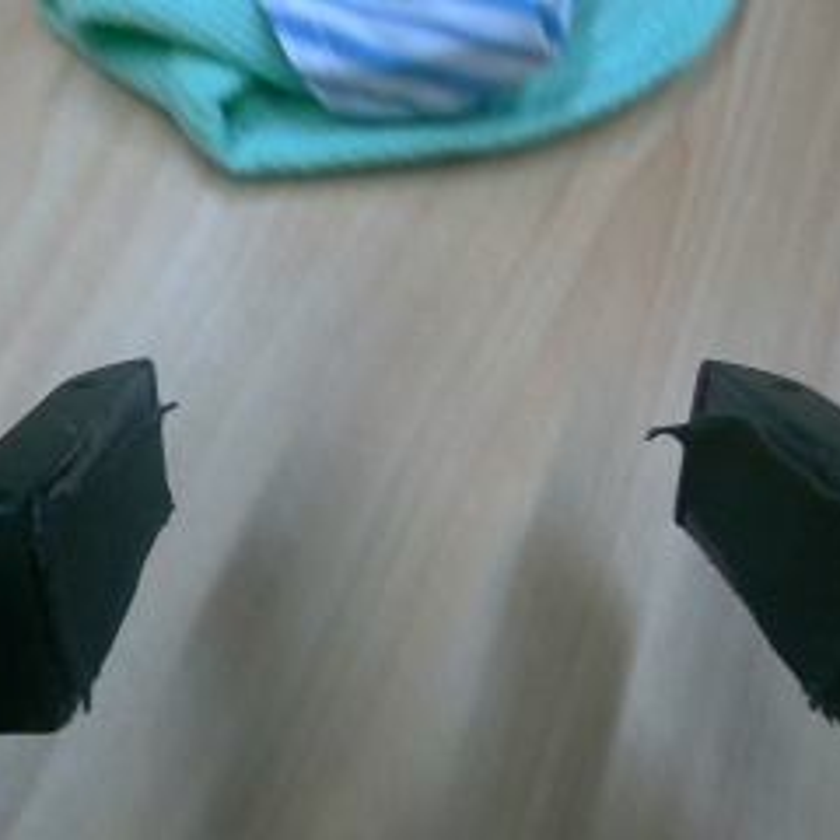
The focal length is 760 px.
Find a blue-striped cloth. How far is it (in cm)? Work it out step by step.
Location: (400, 61)
Edges: (288, 59), (558, 59)
Size in pixels = 558 - 288 = 270 px
Real size ≈ 4.8 cm
Depth = focal length * real size / size in pixels = 760 * 4.8 / 270 = 13.5 cm
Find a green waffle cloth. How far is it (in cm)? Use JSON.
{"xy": [194, 50], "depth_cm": 14.6}
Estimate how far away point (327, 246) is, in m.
0.143
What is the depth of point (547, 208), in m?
0.148
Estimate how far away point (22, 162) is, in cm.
15.1
